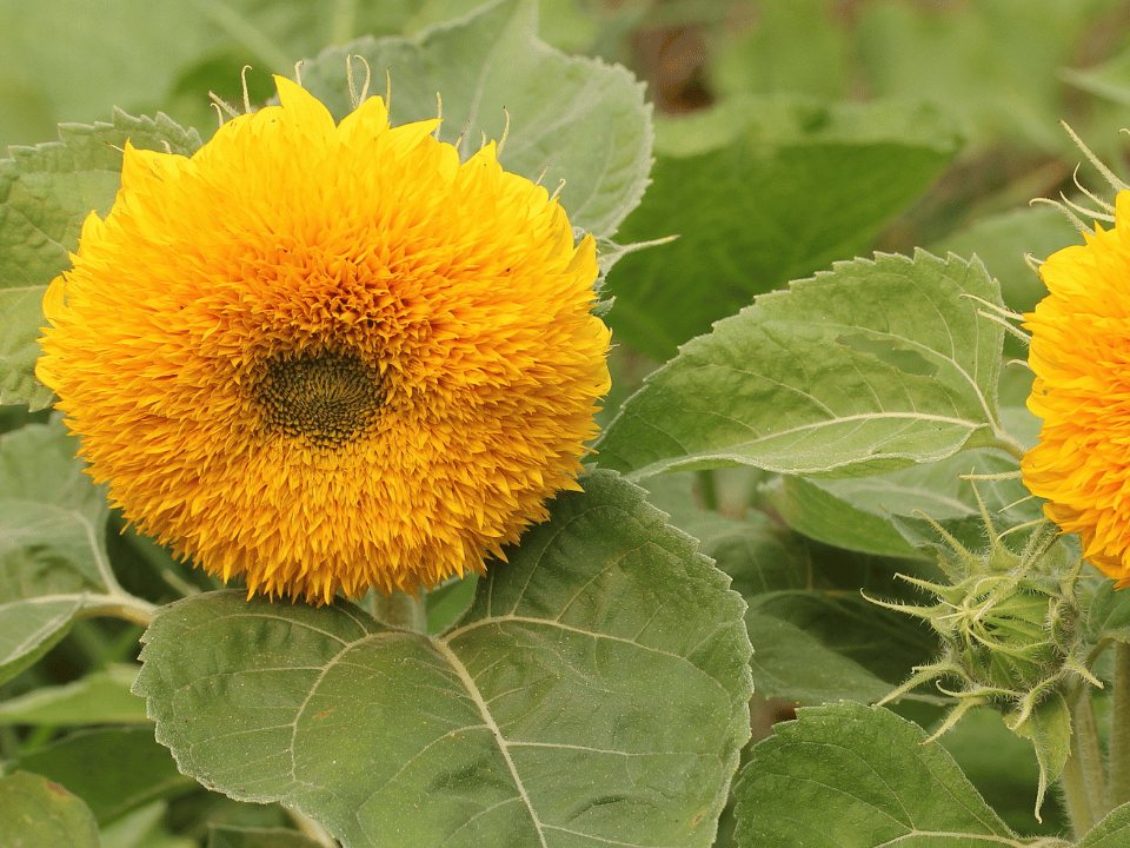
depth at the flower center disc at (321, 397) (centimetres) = 40
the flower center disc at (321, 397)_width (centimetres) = 3
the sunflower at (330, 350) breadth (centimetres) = 12
